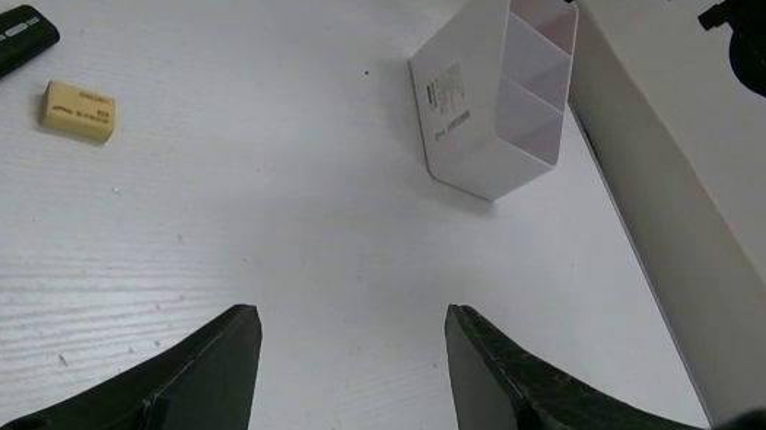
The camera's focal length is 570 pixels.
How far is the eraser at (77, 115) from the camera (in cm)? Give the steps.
Actual size ~ 2.4 cm
Endpoints: (73, 133), (85, 89)
Apparent size = sqrt((85 - 73)**2 + (133 - 89)**2) = 46 px
Depth = focal length * actual size / apparent size = 570 * 2.4 / 46 = 29.7 cm
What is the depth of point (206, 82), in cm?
37.2
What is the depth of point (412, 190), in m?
0.473
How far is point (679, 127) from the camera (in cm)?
73.9
